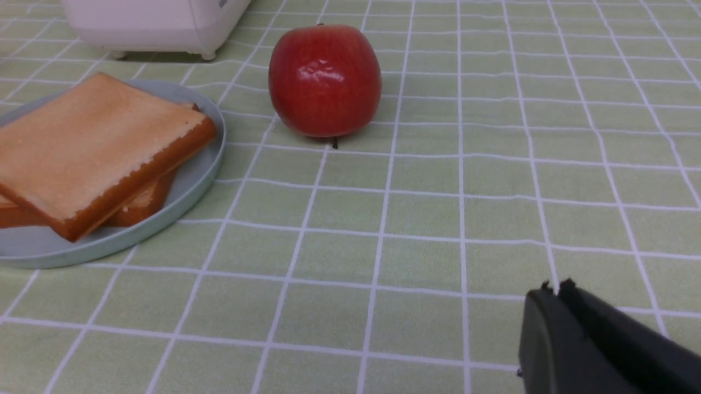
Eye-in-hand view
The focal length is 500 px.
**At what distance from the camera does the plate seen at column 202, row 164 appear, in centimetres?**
34.4

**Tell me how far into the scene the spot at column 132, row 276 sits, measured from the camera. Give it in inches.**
11.1

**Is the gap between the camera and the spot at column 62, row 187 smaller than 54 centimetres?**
Yes.

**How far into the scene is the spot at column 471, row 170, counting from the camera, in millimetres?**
338

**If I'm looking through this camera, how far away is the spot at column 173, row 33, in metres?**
0.425

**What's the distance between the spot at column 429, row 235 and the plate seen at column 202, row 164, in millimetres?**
164

